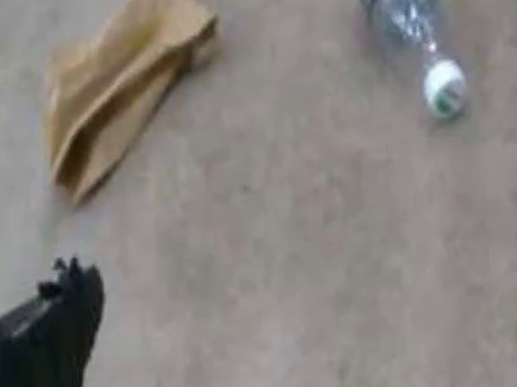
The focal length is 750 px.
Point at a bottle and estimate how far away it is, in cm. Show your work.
Pixel: (403, 2)
Edges: (377, 35), (440, 10)
Size in the image = sqrt((440 - 377)^2 + (35 - 10)^2) = 68 px
Real size: about 5.5 cm
Distance from the camera = focal length * real size / size in the image = 750 * 5.5 / 68 = 60.7 cm
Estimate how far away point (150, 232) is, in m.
0.619
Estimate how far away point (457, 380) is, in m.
0.489
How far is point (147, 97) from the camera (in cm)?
68.1
